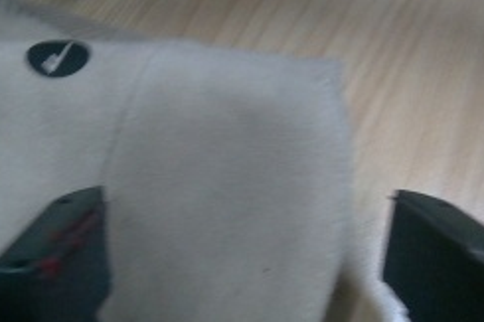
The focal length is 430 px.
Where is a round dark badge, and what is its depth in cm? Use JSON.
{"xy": [48, 60], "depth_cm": 12.0}
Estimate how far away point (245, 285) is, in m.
0.093
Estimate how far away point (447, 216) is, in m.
0.081
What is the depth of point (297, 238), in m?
0.094
